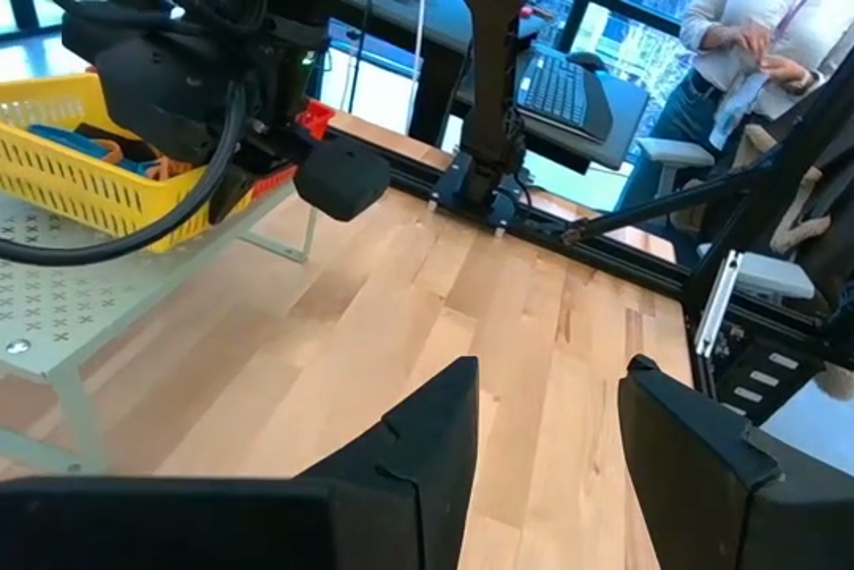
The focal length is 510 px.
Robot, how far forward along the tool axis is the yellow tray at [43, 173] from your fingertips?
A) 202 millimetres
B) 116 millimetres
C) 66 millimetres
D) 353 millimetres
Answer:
A) 202 millimetres
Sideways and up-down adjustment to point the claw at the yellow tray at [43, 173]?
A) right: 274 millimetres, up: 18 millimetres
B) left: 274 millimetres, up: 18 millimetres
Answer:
B) left: 274 millimetres, up: 18 millimetres
